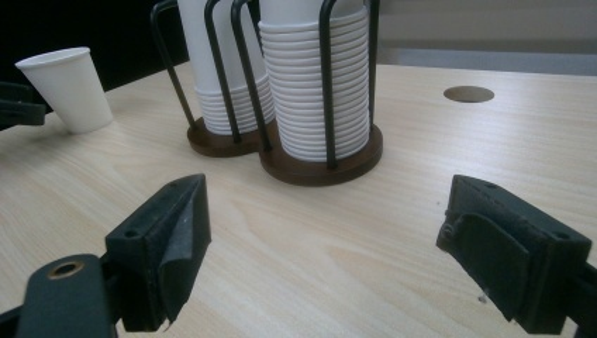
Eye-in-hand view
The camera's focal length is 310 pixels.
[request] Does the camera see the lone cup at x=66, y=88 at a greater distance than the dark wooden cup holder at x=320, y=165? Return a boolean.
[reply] true
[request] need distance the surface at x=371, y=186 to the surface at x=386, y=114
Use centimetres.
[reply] Approximately 12.0 cm.
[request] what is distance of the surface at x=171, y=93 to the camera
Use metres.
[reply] Looks like 0.466 m.
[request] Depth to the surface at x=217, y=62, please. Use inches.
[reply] Depth: 9.6 in.
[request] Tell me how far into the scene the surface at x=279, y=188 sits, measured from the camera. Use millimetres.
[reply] I'd say 239 mm.
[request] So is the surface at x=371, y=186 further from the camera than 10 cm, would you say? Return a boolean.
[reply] true
